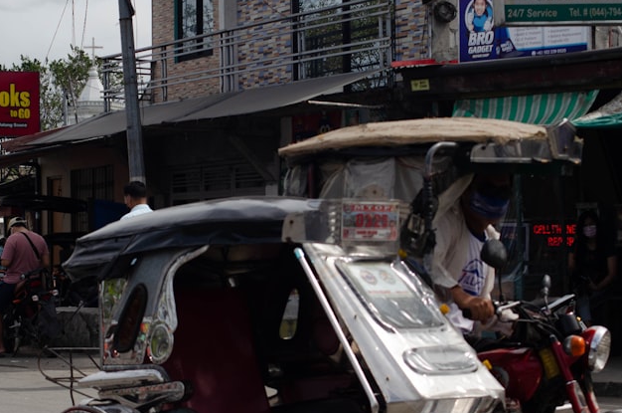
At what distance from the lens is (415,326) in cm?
449

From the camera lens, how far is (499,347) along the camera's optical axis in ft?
16.1

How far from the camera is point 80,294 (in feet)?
53.4

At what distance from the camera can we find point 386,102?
15.8 meters

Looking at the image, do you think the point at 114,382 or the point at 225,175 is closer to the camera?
the point at 114,382

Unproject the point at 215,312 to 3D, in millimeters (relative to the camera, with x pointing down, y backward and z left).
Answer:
(528, -5420, 477)

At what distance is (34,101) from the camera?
1001 inches

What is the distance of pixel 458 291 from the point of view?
4.97 meters

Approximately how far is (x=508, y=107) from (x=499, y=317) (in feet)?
32.9

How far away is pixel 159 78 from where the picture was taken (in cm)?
2209

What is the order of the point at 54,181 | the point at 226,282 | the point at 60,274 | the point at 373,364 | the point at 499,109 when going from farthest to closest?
the point at 54,181, the point at 60,274, the point at 499,109, the point at 226,282, the point at 373,364

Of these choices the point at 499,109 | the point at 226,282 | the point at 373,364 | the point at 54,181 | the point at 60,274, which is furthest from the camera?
the point at 54,181

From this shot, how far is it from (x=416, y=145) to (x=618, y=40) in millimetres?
13079

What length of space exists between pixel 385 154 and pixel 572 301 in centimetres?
113

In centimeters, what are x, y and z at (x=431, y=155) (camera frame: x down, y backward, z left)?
(-22, -471, -51)

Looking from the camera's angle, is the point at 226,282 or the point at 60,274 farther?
the point at 60,274

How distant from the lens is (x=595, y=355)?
15.5 ft

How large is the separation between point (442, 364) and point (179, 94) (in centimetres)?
1772

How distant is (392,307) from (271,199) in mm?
718

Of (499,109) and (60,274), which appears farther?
(60,274)

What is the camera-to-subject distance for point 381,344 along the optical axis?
4.30 meters

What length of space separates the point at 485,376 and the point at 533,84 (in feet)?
33.9

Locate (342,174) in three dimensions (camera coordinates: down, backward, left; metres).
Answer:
(-0.16, -5.65, -0.16)
